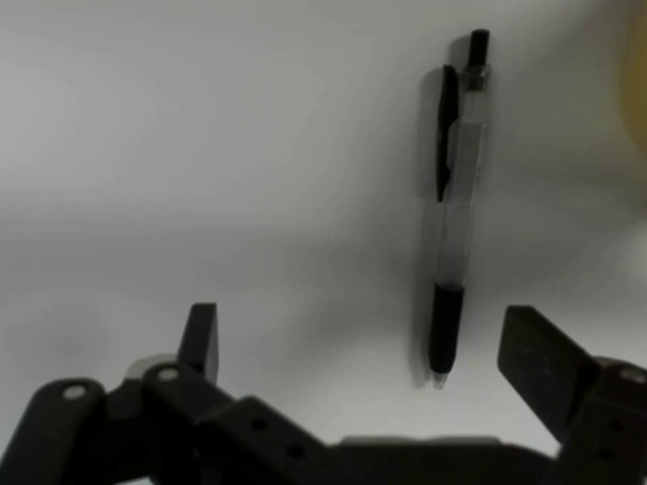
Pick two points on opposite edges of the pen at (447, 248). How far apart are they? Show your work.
Physical size ≈ 13.3 cm
Opposite edges: (433, 380), (472, 33)
Apparent size = √((472 - 433)² + (380 - 33)²) = 349 px
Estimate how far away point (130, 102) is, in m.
0.18
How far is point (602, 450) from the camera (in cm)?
8.6
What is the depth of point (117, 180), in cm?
19.3
